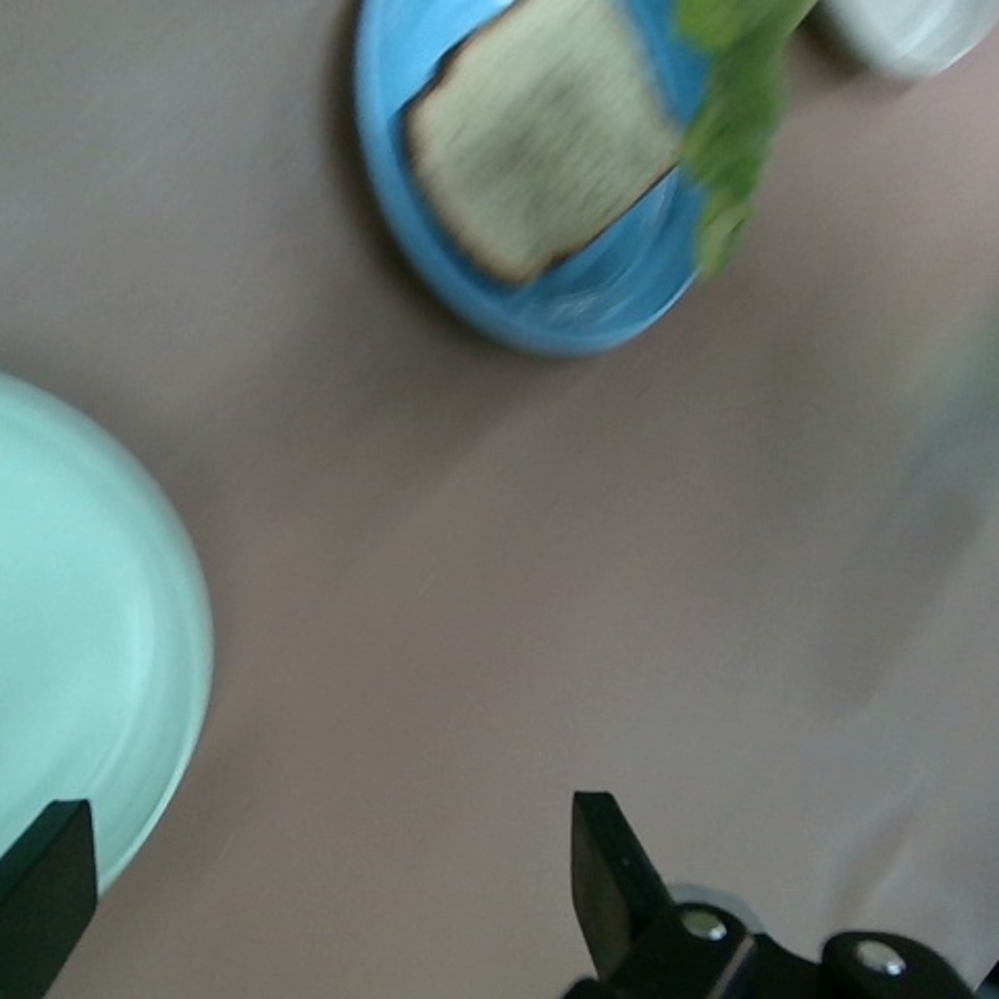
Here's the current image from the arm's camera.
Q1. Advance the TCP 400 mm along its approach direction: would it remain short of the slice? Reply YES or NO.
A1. NO

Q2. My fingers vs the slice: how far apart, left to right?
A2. Something like 74 mm right.

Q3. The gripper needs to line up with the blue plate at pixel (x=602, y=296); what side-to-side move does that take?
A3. Looks like 112 mm right.

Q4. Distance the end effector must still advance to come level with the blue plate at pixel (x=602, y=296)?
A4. The blue plate at pixel (x=602, y=296) is 233 mm ahead.

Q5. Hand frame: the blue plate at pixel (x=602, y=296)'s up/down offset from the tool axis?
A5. Around 143 mm up, I think.

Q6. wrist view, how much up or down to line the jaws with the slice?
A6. I'd say 204 mm up.

